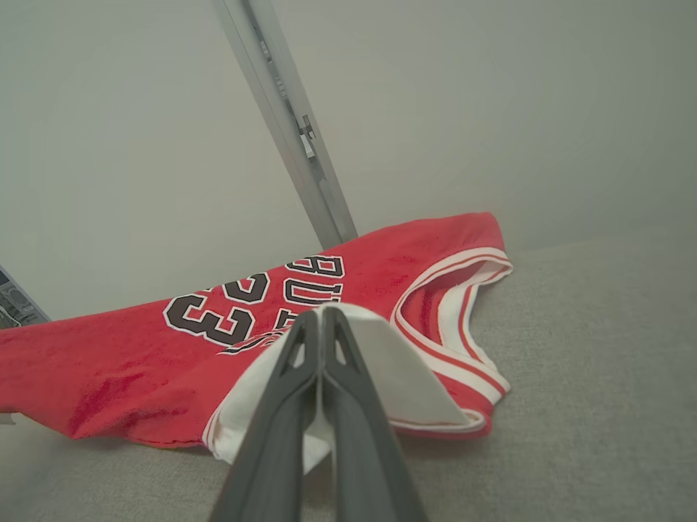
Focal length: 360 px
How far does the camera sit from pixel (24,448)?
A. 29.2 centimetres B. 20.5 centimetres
A. 29.2 centimetres

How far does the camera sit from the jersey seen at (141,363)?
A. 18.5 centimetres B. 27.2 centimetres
B. 27.2 centimetres

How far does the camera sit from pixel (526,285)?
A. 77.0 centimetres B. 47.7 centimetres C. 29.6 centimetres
C. 29.6 centimetres

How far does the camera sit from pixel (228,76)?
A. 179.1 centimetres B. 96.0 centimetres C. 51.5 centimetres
C. 51.5 centimetres

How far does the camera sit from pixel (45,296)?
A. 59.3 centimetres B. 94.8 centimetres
B. 94.8 centimetres

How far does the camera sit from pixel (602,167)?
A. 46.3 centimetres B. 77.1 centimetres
A. 46.3 centimetres

